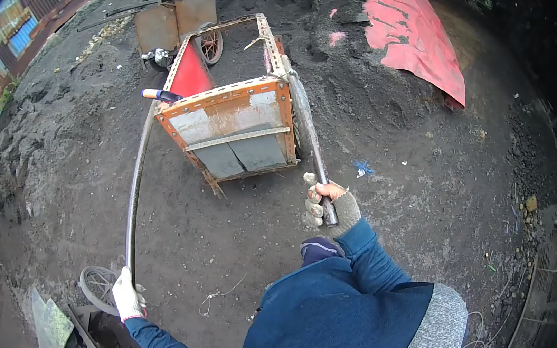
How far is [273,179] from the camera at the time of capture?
1.511 m

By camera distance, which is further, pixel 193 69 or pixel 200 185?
pixel 200 185

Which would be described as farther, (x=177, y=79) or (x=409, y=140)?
(x=409, y=140)

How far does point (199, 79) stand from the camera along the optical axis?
4.007 ft

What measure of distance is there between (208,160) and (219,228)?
61.1 centimetres

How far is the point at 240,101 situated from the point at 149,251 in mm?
1395

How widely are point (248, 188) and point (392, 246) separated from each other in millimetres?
1097

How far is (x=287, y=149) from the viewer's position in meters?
1.027

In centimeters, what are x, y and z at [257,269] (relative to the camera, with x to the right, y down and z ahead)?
(-13.4, 62.4, 128.7)

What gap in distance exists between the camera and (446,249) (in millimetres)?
1126

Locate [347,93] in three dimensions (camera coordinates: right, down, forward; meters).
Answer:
(0.593, -0.697, 1.678)

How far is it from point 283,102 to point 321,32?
1.562 m

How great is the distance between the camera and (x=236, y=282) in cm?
125.4

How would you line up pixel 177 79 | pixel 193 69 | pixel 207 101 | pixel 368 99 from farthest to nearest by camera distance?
pixel 368 99 → pixel 193 69 → pixel 177 79 → pixel 207 101

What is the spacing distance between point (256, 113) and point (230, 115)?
3.87 inches

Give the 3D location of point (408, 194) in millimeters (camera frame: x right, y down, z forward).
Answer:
(972, 143, 1372)

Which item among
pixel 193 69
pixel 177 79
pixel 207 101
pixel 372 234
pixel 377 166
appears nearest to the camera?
pixel 372 234

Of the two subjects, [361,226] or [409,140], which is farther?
[409,140]

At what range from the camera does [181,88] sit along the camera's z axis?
0.958 metres

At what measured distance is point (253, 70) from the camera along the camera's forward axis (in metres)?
2.040

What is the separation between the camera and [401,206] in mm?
1343

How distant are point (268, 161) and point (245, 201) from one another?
494 millimetres

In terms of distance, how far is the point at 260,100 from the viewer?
29.41 inches
